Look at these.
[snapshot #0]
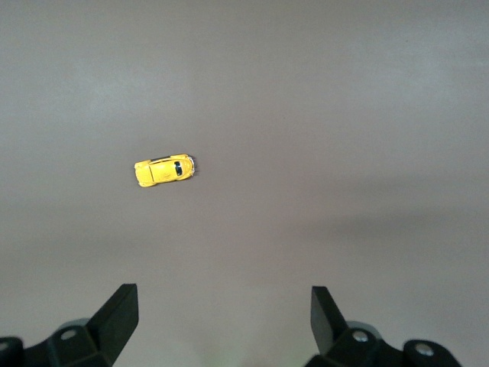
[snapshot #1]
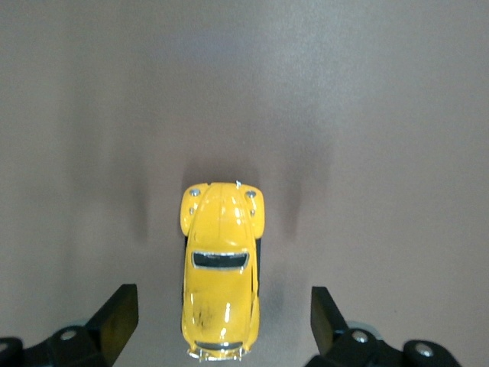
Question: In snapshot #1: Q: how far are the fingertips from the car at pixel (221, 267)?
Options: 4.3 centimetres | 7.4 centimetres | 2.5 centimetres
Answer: 2.5 centimetres

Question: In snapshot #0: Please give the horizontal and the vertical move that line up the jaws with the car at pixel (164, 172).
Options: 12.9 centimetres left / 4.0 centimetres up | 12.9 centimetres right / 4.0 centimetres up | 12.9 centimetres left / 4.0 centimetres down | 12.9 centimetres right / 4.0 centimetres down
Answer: 12.9 centimetres left / 4.0 centimetres up

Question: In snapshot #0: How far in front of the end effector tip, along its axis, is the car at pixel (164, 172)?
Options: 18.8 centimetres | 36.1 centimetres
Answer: 36.1 centimetres

